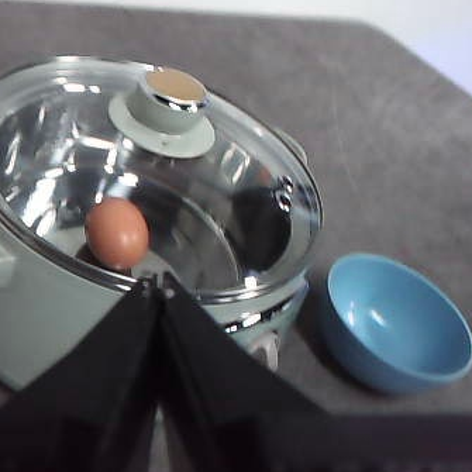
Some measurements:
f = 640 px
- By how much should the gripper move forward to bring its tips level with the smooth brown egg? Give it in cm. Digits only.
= 27.6
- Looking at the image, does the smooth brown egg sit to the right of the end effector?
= No.
